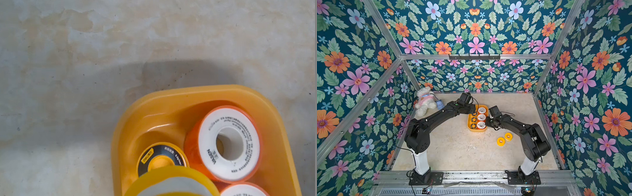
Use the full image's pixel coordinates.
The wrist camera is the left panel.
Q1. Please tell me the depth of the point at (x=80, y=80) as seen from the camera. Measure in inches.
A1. 9.8 in.

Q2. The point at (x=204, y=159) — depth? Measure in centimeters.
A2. 17.6 cm.

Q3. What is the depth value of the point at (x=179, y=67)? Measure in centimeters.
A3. 26.5 cm.

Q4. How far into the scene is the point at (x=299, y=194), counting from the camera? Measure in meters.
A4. 0.158 m.

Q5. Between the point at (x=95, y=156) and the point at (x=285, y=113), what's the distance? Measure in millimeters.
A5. 251 mm.

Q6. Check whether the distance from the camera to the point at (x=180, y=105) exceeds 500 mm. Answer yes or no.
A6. No.

